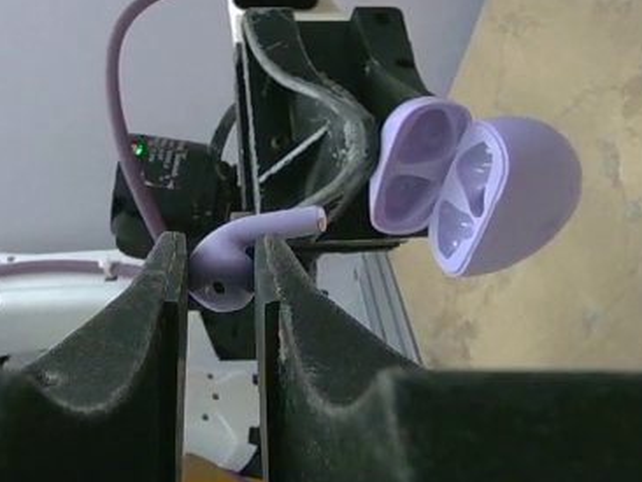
Check whether the width of the rounded lavender charging case is under 7.7 centimetres. Reply YES or NO.
=> YES
Which is closest to the camera between the lavender earbud near (220, 262) and the rounded lavender charging case?
=> the lavender earbud
